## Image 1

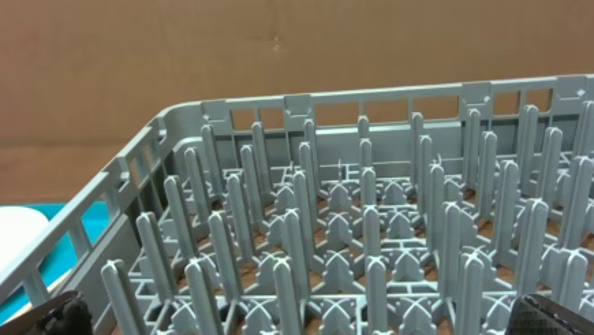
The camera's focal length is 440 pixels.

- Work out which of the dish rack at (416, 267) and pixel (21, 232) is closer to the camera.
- The dish rack at (416, 267)
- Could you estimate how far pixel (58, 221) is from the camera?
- 0.299m
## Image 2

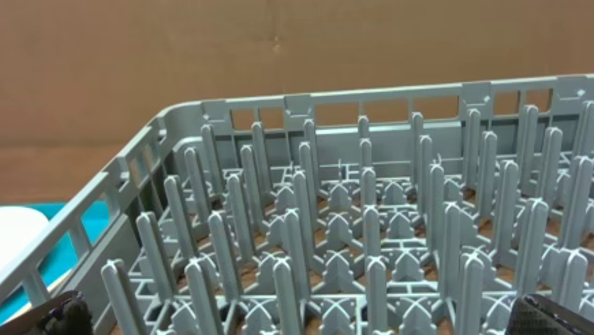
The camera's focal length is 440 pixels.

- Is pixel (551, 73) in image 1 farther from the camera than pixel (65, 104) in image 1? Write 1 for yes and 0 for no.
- 0
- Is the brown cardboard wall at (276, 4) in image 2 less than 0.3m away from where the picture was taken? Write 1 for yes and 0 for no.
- 0
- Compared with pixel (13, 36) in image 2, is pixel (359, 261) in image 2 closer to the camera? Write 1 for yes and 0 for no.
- 1
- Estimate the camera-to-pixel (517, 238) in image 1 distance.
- 0.368m
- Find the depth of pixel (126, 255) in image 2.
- 0.363m
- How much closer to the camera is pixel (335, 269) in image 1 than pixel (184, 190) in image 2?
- 0.134m
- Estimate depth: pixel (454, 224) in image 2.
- 0.299m
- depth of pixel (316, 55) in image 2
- 0.573m
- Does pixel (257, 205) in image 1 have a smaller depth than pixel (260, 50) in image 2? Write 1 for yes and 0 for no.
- 1
